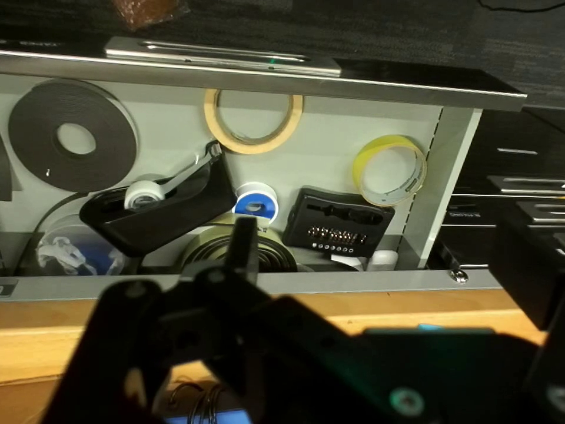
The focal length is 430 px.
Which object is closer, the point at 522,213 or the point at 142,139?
the point at 142,139

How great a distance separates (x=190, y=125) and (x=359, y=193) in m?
0.227

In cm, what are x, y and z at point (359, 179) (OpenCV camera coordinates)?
(9.5, -3.9, 52.6)

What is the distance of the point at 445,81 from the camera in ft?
1.404

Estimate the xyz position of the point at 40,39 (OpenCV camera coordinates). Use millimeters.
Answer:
(-201, -144, 369)

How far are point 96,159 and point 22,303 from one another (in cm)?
15.6

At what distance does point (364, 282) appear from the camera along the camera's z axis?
51.7cm

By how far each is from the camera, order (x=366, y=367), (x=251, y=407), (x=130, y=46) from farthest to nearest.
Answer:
(x=130, y=46), (x=251, y=407), (x=366, y=367)

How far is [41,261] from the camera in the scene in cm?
50.8

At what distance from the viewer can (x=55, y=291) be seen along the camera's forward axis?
0.438 meters

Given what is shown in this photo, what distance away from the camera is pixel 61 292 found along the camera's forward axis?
0.438 m

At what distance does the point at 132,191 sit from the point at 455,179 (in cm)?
37.8

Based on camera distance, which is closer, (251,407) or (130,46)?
(251,407)

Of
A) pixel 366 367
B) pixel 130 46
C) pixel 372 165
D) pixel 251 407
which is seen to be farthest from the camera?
pixel 372 165

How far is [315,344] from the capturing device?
0.082 meters

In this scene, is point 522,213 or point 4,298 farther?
point 522,213

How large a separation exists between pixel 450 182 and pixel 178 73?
0.345 m

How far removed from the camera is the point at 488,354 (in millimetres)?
87

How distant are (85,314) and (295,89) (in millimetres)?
290

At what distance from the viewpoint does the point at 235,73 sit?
370 mm

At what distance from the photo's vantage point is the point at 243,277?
11.8 centimetres

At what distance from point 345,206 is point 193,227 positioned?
187 millimetres

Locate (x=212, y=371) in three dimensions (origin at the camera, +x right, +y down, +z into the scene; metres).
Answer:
(-0.018, 0.042, 0.113)
